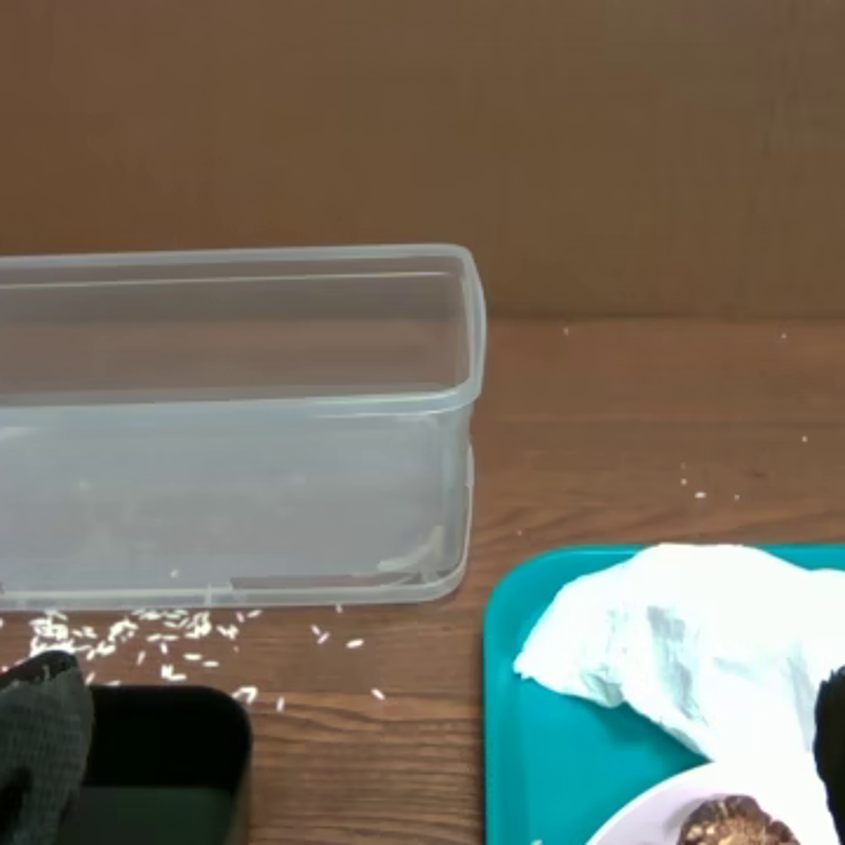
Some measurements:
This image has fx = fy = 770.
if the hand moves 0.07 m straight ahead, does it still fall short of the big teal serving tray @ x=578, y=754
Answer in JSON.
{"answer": true}
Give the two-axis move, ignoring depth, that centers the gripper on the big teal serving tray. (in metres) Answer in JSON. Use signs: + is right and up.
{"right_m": 0.043, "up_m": -0.151}
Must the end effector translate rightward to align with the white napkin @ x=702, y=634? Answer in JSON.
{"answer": true}
